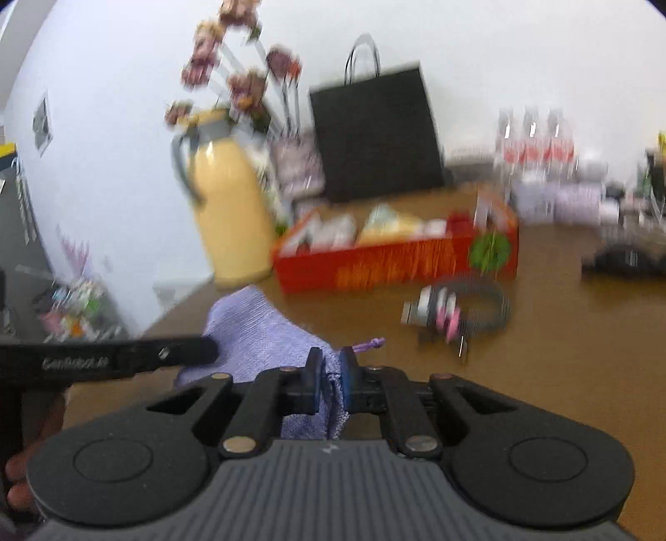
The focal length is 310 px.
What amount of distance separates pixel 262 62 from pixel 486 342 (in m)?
0.800

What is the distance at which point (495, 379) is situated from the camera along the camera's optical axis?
22.0 cm

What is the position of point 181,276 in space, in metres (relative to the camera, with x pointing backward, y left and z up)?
(-1.134, 0.601, 0.010)

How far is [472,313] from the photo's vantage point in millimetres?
306

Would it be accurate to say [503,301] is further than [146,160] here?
No

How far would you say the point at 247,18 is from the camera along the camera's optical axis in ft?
1.213

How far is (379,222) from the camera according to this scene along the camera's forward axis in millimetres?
534

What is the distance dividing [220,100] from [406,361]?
0.841 m

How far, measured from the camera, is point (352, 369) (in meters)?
0.106

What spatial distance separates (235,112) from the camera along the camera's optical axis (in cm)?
56.7

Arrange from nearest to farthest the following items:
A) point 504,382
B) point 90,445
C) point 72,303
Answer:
point 90,445 → point 504,382 → point 72,303

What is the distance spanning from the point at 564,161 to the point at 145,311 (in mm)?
1739

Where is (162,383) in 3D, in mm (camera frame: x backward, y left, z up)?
(-312, 201, -123)

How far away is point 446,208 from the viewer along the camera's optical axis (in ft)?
1.742

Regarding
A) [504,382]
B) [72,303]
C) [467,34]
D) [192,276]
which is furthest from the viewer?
[72,303]

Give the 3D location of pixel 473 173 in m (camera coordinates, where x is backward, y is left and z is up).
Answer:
(-0.523, -0.268, 0.201)

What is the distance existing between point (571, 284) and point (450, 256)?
0.164 m

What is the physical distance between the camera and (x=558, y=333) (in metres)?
0.239

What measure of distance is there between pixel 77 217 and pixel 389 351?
1831 mm

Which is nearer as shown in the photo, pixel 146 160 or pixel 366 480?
pixel 366 480

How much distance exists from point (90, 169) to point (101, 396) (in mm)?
1330

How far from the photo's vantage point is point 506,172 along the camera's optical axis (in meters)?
0.535
